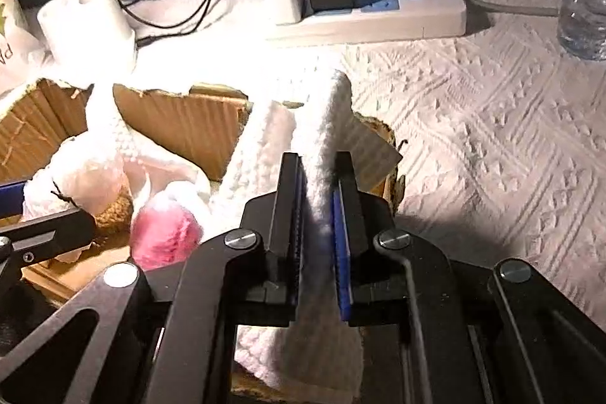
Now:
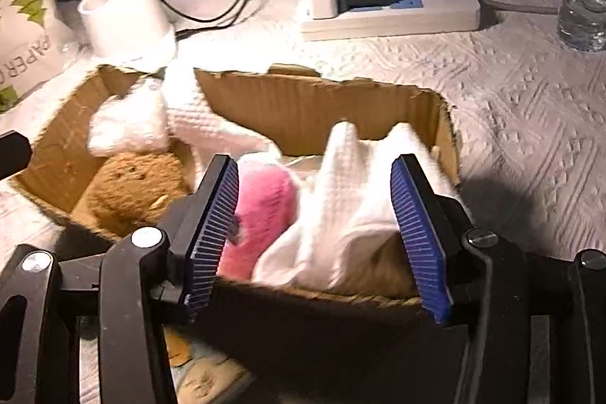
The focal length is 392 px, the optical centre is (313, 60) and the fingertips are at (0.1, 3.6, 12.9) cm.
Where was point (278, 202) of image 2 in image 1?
[174, 250]
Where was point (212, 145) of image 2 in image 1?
[134, 170]
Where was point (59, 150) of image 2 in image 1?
out of view
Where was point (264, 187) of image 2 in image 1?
[158, 231]
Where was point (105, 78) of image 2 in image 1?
[45, 92]
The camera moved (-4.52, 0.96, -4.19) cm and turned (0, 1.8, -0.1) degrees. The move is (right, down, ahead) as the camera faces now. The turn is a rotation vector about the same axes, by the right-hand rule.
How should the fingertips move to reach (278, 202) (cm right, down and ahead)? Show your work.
In image 1: (174, 250)
Lens distortion: too large to triangulate
Estimated depth ≈ 18.2 cm
Right of the camera ≈ -1.7 cm
Down from the camera ≈ 7.0 cm
From the fingertips = (right, down, depth) − fingertips = (-1.7, 7.0, 18.2) − (0.1, 3.6, 12.9) = (-1.8, 3.4, 5.3) cm
Is that point where the fingertips would close? no
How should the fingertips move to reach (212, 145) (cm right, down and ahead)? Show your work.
In image 1: (134, 170)
Lens distortion: too large to triangulate
Estimated depth ≈ 24.4 cm
Right of the camera ≈ -6.5 cm
Down from the camera ≈ 5.5 cm
From the fingertips = (right, down, depth) − fingertips = (-6.5, 5.5, 24.4) − (0.1, 3.6, 12.9) = (-6.6, 1.9, 11.5) cm
Is that point where the fingertips would close? no
